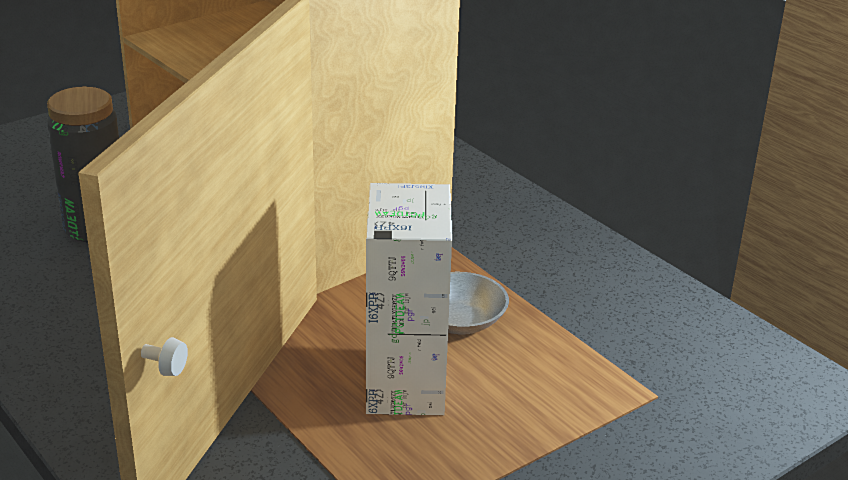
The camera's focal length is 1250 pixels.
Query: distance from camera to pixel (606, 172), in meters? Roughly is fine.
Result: 3.3 m.
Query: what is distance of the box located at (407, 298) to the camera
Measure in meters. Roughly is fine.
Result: 1.0 m.
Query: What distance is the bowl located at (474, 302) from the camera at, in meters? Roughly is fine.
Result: 1.2 m.
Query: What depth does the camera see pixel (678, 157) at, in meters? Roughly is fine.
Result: 3.4 m.
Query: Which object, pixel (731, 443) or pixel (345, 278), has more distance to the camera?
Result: Pixel (345, 278).
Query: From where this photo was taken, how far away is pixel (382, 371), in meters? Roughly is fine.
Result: 1.1 m.
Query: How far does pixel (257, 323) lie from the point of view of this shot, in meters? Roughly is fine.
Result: 1.1 m.
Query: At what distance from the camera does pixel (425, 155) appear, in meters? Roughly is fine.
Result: 1.3 m.
